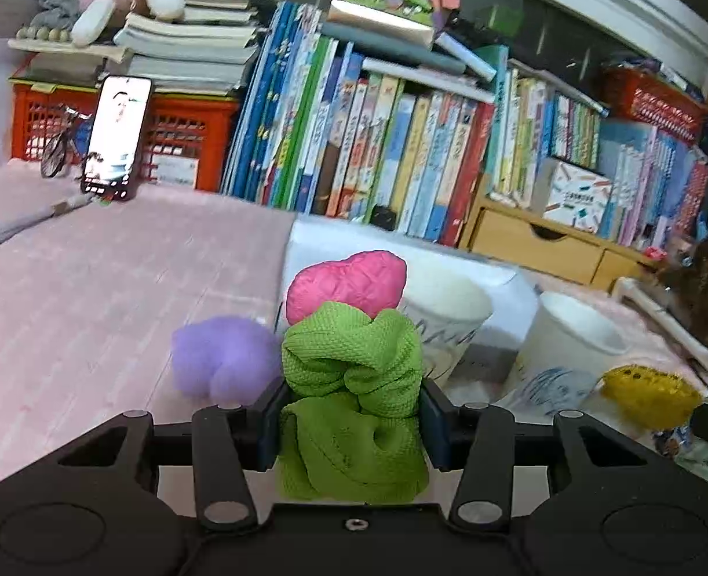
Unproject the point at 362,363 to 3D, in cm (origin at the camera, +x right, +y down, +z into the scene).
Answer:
(0.2, 2.1, 12.0)

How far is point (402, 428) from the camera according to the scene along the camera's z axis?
0.400 ft

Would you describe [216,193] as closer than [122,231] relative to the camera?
No

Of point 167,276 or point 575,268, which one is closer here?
point 167,276

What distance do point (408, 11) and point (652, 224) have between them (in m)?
0.573

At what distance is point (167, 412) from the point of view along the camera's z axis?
0.726ft

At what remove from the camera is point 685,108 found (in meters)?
0.578

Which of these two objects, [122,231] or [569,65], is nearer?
[122,231]

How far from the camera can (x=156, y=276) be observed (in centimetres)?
34.6

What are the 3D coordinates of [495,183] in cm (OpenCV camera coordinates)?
(23.2, -17.0, 66.9)

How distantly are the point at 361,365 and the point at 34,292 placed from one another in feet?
0.958

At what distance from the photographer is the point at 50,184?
0.473 meters

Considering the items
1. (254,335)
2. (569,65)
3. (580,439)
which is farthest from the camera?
(569,65)

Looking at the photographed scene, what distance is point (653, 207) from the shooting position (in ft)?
2.140

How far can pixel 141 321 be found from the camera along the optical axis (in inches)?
11.23

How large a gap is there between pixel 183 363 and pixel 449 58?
0.541 m

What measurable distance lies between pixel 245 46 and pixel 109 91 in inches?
7.36

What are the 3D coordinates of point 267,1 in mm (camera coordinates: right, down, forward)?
(-116, -382, 479)

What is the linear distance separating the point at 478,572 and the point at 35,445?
8.58 inches

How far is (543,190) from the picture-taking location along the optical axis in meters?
0.634

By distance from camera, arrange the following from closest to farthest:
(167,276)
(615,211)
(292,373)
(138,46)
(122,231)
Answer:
(292,373)
(167,276)
(122,231)
(138,46)
(615,211)

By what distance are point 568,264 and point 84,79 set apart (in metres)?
0.795

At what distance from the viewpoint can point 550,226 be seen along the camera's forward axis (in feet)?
2.053
